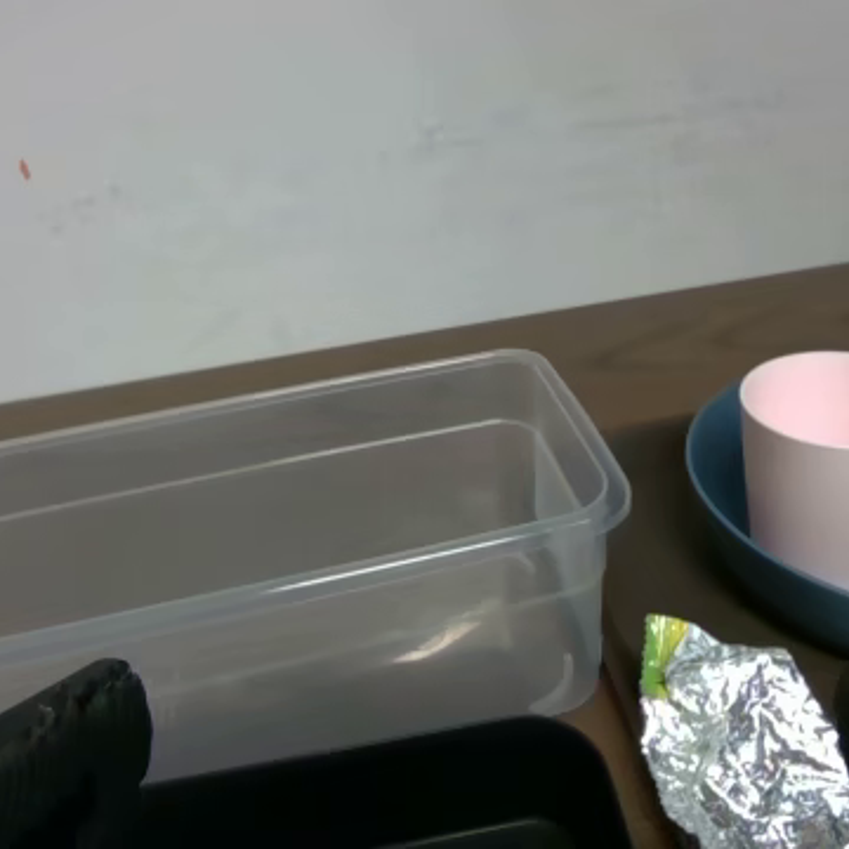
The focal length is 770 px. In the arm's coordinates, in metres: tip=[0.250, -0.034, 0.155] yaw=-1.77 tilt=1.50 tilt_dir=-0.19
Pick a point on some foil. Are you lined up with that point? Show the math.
Foil: at (753, 753)
Going straight down, the gripper lands: below the picture
Gap right in the picture ≈ 0.073 m
Gap up in the picture ≈ 0.089 m
Picture right, in the arm's axes = (cos(yaw), sin(yaw)) = (cos(-1.77), sin(-1.77)) = (-0.198, -0.980)
Picture up, in the arm's axes = (-sin(yaw), cos(yaw)) = (0.980, -0.198)
Move = gap right × picture right + gap up × picture up = 0.073 × (-0.198, -0.980) + 0.089 × (0.980, -0.198) = (0.073, -0.089) m
New position = tip + move = (0.250, -0.034) + (0.073, -0.089) = (0.323, -0.123) m
Length of the move = √(0.073² + (-0.089)²) = 0.115 m
Lined up (within 0.02 m)? 0.115 ≥ 0.02, so no
